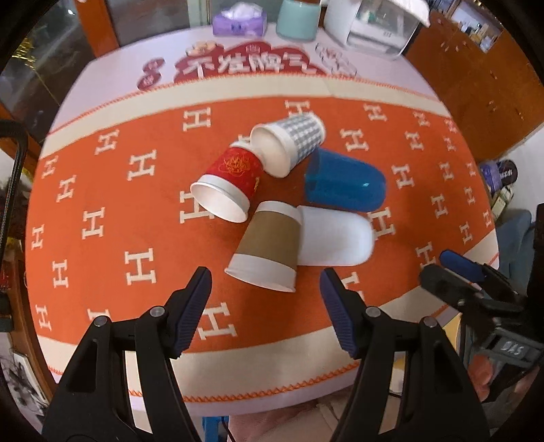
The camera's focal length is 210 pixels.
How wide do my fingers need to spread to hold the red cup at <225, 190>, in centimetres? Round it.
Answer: The red cup at <225, 190>: about 6 cm.
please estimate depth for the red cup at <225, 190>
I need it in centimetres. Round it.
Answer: Close to 20 cm.
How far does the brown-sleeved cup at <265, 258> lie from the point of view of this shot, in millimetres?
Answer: The brown-sleeved cup at <265, 258> sits about 192 mm away.
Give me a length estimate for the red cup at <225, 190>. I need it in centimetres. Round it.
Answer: Roughly 9 cm.
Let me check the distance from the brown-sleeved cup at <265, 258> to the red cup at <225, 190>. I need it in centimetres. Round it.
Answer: roughly 8 cm
